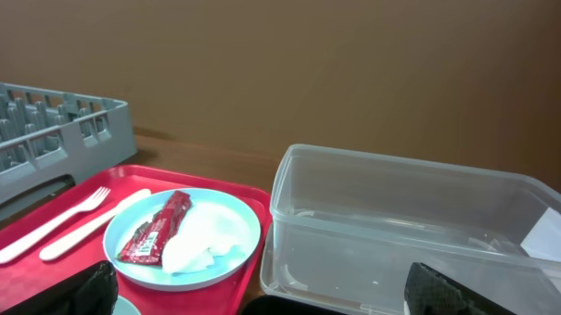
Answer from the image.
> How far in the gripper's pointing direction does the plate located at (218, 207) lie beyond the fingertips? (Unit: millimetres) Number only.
295
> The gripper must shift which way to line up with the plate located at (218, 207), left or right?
left
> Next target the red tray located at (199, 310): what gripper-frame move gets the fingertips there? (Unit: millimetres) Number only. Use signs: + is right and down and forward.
-60, 174, 131
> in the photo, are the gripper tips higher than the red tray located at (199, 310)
yes
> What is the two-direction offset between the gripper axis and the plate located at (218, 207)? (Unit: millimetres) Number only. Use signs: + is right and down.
-64, 161
